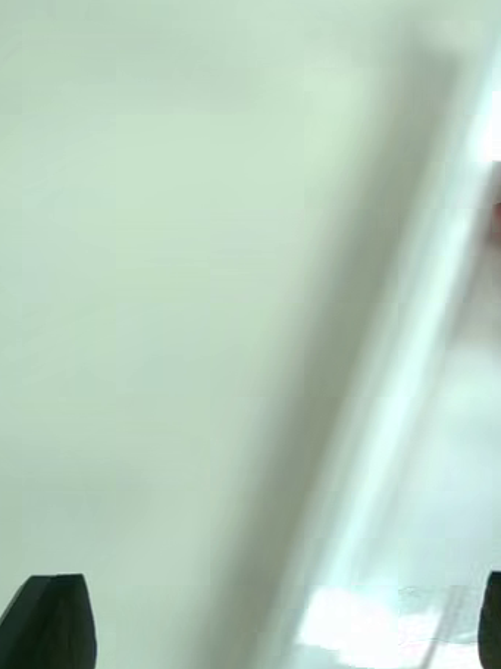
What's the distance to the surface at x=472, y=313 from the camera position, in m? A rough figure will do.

About 0.22 meters from the camera.

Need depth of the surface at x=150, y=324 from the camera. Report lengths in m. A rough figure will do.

0.22 meters, roughly.

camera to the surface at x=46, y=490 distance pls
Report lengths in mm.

Somewhere near 234 millimeters.

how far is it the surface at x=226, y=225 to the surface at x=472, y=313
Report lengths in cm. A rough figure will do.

I'd say 10 centimeters.

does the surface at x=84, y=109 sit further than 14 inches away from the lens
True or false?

False

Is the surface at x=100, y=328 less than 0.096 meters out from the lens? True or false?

False

